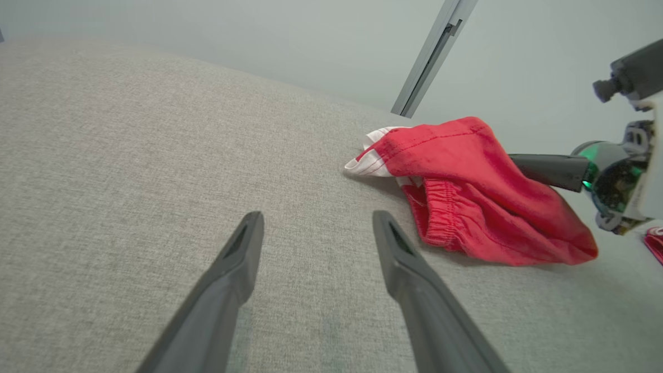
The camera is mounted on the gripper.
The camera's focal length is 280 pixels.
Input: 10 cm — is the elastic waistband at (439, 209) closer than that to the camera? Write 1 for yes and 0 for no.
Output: 0
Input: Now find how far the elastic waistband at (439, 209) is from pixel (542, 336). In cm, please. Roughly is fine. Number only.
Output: 11
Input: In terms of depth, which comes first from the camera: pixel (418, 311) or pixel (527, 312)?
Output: pixel (418, 311)
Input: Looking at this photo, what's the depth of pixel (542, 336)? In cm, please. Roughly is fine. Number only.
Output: 19
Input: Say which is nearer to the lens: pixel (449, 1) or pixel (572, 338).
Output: pixel (572, 338)
